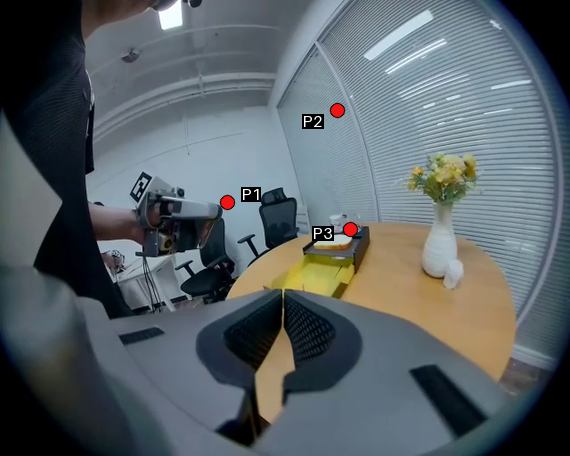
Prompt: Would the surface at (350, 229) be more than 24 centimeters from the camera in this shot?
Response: Yes.

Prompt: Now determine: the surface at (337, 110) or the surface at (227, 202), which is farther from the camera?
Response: The surface at (227, 202).

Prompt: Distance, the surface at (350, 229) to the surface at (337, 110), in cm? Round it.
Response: 101 centimeters.

